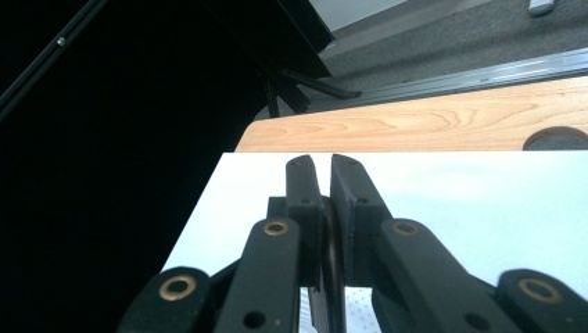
<question>How much is the distance from the surface at 28,120 to the surface at 81,231?
a: 23 inches
b: 16 inches
c: 36 inches
d: 54 inches</question>
<answer>b</answer>
<question>Depth-wise, which is further back, the surface at 28,120 or the surface at 585,126?
a: the surface at 585,126
b: the surface at 28,120</question>
<answer>b</answer>
<question>Range to the surface at 81,231?
a: 27 inches
b: 41 inches</question>
<answer>b</answer>
<question>depth of the surface at 235,139
a: 28 inches
b: 59 inches</question>
<answer>b</answer>
<question>distance from camera to the surface at 208,75?
a: 54 inches
b: 97 inches</question>
<answer>a</answer>
<question>What's the range from the camera to the surface at 404,93?
a: 34 inches
b: 51 inches
c: 23 inches</question>
<answer>b</answer>
